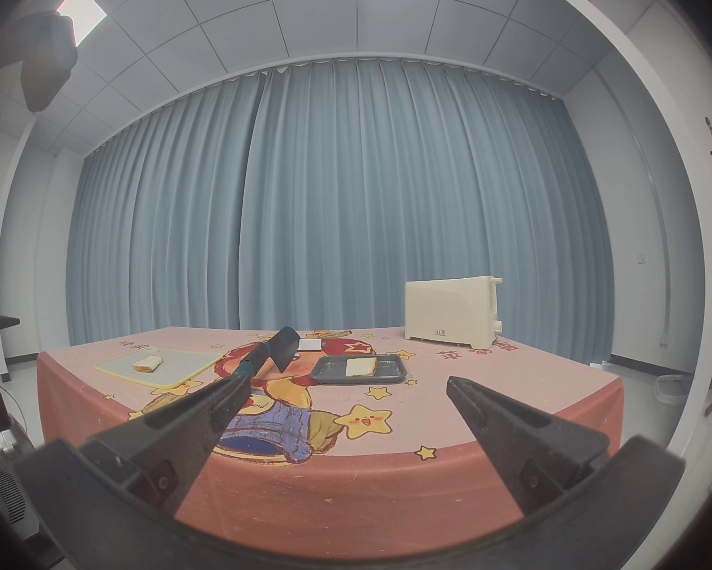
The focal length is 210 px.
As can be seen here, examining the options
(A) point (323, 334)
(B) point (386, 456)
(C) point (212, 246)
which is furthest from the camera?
(C) point (212, 246)

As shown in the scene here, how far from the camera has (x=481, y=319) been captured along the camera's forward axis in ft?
1.373

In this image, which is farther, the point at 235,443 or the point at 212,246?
the point at 212,246

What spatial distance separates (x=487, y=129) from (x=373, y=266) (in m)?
1.446

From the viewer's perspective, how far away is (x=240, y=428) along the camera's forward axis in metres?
0.191

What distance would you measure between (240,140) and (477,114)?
1.856 m

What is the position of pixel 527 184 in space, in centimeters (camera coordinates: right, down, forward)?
(131.3, -74.4, 122.8)

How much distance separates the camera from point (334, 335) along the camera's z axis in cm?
64.8

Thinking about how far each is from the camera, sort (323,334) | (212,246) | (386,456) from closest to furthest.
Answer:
(386,456), (323,334), (212,246)

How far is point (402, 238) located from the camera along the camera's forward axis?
122.1 centimetres

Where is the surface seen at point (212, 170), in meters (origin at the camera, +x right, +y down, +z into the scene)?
(-1.072, -0.848, 1.242)

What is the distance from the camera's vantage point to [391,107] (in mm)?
1234

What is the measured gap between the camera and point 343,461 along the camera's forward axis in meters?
0.155

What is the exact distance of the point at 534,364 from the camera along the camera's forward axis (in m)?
0.292

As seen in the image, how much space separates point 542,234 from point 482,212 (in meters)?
0.544

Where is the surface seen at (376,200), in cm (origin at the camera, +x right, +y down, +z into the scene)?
(12.9, -51.4, 123.4)

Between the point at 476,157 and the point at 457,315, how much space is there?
4.581ft

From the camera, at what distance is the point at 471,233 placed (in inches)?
48.99

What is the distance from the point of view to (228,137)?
4.062ft

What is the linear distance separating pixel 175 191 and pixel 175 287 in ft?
2.456

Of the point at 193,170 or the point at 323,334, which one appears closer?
the point at 323,334

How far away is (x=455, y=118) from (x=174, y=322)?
2628mm

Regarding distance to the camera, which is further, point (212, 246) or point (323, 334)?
point (212, 246)
